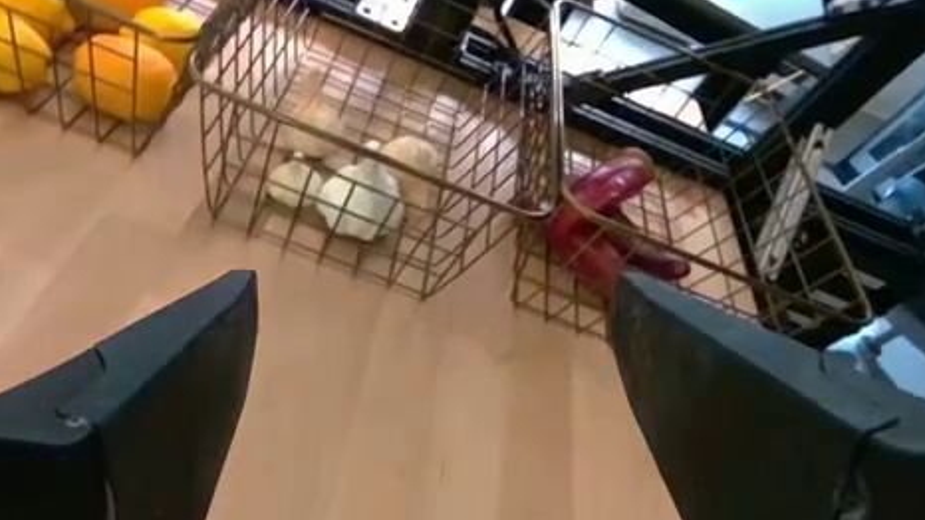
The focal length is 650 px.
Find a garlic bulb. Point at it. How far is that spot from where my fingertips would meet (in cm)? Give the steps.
Where the fingertips would meet: at (438, 300), depth ≈ 11.0 cm
Garlic bulb: at (358, 183), depth ≈ 41.3 cm
Forward = object depth − fingertip depth = 41.3 − 11.0 = 30.3 cm
Right of the fingertips ≈ -2.3 cm
Down from the fingertips ≈ -2.2 cm
Distance = √(forward² + right² + down²) = √(30.3² + (-2.3)² + (-2.2)²) = 30.5 cm
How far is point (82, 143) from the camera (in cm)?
43.5
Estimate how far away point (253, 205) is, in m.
0.447
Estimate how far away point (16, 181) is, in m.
0.397
